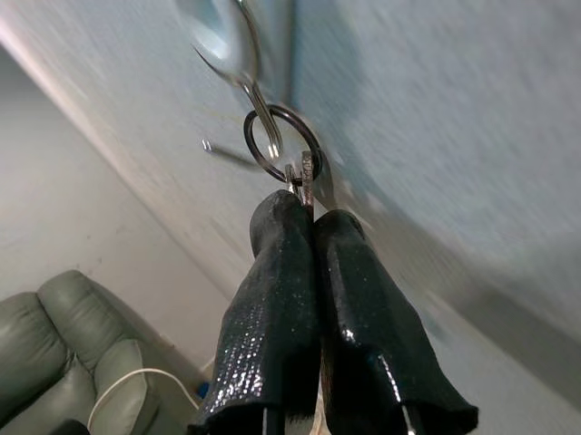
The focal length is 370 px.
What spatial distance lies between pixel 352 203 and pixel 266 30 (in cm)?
5.4

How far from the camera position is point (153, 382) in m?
0.857

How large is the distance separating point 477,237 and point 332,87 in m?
0.045

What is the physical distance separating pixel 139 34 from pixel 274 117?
0.288 feet

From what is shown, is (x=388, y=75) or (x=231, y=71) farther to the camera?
(x=231, y=71)

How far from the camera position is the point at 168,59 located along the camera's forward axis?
0.146 m

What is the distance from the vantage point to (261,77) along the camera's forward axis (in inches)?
3.71

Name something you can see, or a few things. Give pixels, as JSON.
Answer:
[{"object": "dark split ring", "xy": [283, 146]}]

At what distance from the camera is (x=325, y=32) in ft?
0.233

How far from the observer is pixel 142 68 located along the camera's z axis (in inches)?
7.04

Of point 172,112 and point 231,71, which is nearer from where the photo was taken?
point 231,71

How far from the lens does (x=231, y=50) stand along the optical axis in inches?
3.49

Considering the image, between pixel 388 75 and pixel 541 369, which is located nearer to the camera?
pixel 388 75

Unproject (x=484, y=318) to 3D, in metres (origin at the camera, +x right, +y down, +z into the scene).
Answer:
(0.052, 0.029, 0.098)

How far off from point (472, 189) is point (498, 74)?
0.024 m

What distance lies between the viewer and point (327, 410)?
2.77 inches

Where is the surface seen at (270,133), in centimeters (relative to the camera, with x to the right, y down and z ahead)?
(-0.6, -2.4, 11.1)

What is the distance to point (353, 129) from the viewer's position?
8.5cm
